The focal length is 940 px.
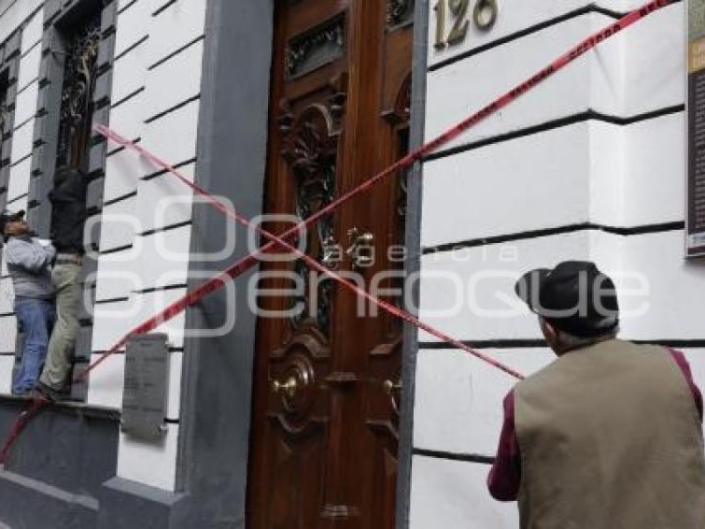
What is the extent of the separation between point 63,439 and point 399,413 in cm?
360

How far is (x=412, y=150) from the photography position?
4.21m

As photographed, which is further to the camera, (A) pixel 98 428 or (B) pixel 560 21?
(A) pixel 98 428

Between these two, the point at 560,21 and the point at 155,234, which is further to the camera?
the point at 155,234

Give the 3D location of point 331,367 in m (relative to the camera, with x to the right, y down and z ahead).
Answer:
(-0.11, 0.54, 4.98)

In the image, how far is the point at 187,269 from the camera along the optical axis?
5655 millimetres

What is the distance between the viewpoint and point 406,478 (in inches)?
157

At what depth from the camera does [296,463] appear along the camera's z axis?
17.1 feet

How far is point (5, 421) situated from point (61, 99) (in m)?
2.96

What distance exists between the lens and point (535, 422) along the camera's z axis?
2.42 meters

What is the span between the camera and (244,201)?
5723 mm

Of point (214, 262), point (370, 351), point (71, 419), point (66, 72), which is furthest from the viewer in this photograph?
point (66, 72)

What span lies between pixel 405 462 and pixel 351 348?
951mm

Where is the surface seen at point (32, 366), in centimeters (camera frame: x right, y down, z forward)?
(-269, 86, 791)

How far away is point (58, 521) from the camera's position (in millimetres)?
6785

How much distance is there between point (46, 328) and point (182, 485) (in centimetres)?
316

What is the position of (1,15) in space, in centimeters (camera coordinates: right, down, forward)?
(-382, -271, 1025)

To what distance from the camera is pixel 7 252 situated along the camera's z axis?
7906 mm

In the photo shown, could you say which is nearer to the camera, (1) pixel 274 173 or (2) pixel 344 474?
(2) pixel 344 474

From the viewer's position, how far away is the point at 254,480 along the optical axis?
5.60m

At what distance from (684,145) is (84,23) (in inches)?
258

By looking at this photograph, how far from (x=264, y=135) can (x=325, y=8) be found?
875mm

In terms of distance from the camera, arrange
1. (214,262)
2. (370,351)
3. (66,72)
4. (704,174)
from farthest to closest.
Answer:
(66,72), (214,262), (370,351), (704,174)
